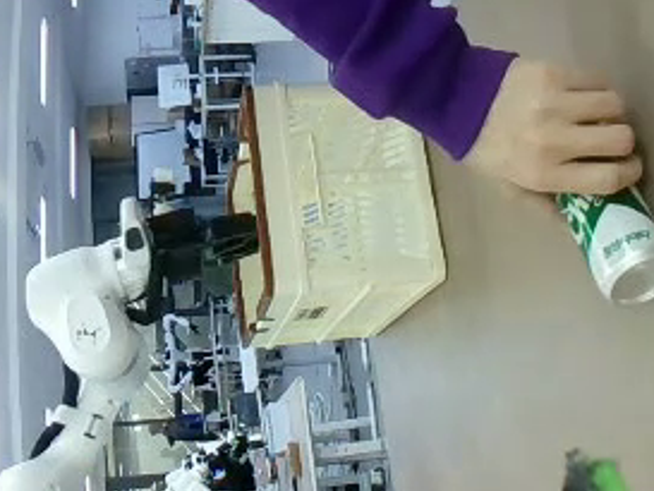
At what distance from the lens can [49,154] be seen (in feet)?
17.192

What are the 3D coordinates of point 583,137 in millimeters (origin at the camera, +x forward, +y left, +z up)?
(528, -163, 69)

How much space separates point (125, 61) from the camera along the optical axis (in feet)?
17.526

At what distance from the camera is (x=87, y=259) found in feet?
3.505

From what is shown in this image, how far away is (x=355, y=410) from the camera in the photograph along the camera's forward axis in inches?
186.51

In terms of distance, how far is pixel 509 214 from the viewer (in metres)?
0.780

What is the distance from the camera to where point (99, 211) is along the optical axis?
5215mm

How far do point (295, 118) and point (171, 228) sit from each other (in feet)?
0.755

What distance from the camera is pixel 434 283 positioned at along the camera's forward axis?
38.96 inches

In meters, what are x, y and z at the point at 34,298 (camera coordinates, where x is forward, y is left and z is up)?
(1.050, 0.371, -0.066)

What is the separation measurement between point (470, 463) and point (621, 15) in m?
0.546

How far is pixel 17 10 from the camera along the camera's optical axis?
5.397m

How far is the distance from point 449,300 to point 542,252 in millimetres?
265

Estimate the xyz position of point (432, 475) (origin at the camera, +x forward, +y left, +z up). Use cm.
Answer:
(107.1, -13.5, -29.5)

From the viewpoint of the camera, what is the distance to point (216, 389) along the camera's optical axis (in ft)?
18.123
